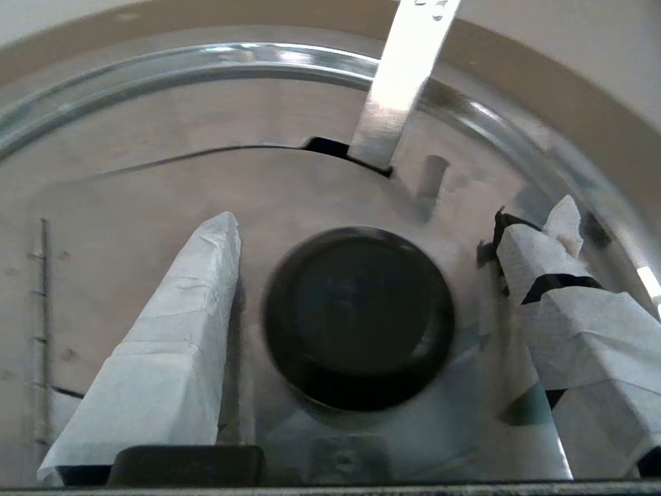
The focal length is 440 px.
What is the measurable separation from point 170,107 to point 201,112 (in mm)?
12

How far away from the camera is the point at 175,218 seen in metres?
0.145

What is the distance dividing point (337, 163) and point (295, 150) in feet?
0.052

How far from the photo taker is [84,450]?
0.063 meters

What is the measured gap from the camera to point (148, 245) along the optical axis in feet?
0.460

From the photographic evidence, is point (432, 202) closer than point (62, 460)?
No

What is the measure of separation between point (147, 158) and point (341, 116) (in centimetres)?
7.1

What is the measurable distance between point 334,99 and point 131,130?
74mm

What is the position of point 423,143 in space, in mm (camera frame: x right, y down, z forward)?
(34, -38, 159)

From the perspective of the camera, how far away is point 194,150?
15.6cm

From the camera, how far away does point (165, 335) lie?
8.5 centimetres

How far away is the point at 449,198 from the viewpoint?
0.150m

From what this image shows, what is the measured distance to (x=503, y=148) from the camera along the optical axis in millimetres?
155

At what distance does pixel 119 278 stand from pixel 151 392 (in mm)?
72

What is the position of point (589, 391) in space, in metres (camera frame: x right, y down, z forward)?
(0.047, 0.026, 0.079)

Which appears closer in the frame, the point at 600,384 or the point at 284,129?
the point at 600,384

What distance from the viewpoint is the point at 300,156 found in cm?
15.7

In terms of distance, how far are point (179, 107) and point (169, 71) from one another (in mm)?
14

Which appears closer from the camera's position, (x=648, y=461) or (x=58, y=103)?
(x=648, y=461)

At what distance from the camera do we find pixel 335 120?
162 mm

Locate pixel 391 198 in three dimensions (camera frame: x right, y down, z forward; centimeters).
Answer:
(2.1, -1.7, 15.0)
